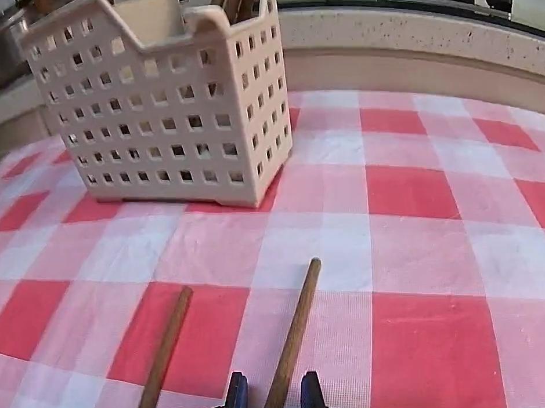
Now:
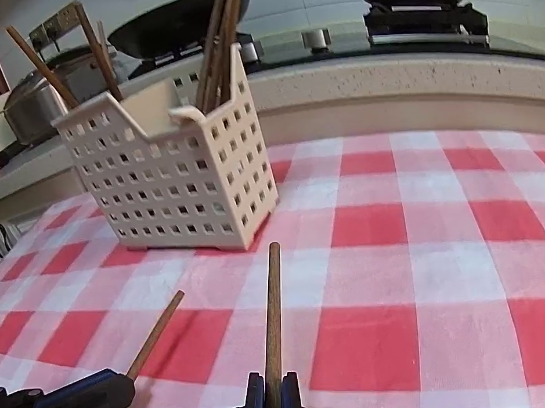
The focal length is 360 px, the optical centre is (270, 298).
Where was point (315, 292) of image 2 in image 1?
[361, 271]
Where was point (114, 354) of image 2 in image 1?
[83, 340]
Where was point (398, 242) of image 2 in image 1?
[449, 216]
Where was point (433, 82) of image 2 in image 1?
[468, 46]
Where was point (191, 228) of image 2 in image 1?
[185, 175]
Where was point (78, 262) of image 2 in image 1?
[35, 217]
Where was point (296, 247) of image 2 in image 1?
[324, 209]
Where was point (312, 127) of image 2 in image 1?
[323, 75]
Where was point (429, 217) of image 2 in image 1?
[477, 192]
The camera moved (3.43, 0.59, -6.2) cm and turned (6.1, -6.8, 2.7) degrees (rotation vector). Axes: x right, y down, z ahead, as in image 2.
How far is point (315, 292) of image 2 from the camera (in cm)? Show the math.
Match in image 1: (361, 271)
Lens distortion: small
Corrected for the turn = (361, 271) rotated by (-6.1, 6.8, -2.7) degrees = (407, 304)
Parallax in x = 407 - 315 = 92 px
Pixels from centre = 407 - 270 = 137 px
Depth = (focal length * move right - pixels from centre * move ahead) / parallax = (360 * 3.43 - 137 * (-6.2)) / 92 = (1234.8 - (-849.4)) / 92 = 2084.2 / 92 = 22.7 cm
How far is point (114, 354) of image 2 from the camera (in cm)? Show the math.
Match in image 1: (83, 340)
Lens distortion: too large to triangulate
Depth by eye: about 23.1 cm
